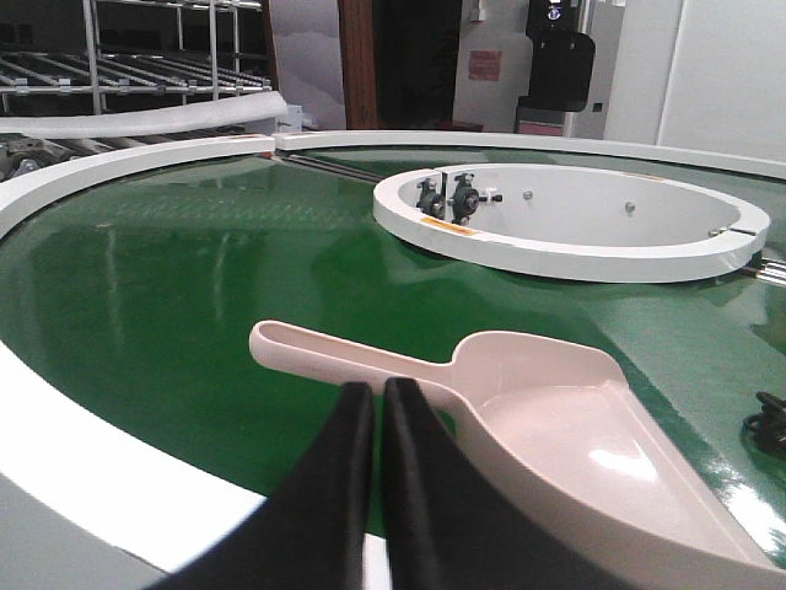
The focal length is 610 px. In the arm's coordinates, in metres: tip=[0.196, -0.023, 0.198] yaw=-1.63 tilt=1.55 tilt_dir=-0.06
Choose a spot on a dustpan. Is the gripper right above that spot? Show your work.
Dustpan: at (576, 429)
Where the gripper would land: (376, 420)
Gap right in the picture ≈ 0.148 m
Gap up in the picture ≈ 0.249 m
Picture right, in the arm's axes = (cos(yaw), sin(yaw)) = (cos(-1.63), sin(-1.63)) = (-0.059, -0.998)
Picture up, in the arm's axes = (-sin(yaw), cos(yaw)) = (0.998, -0.059)
Move = gap right × picture right + gap up × picture up = 0.148 × (-0.059, -0.998) + 0.249 × (0.998, -0.059) = (0.240, -0.162) m
Target = tip + move = (0.196, -0.023) + (0.240, -0.162) = (0.436, -0.185) m
Length of the move = √(0.240² + (-0.162)²) = 0.290 m
Lined up (within 0.02 m)? 0.290 ≥ 0.02, so no
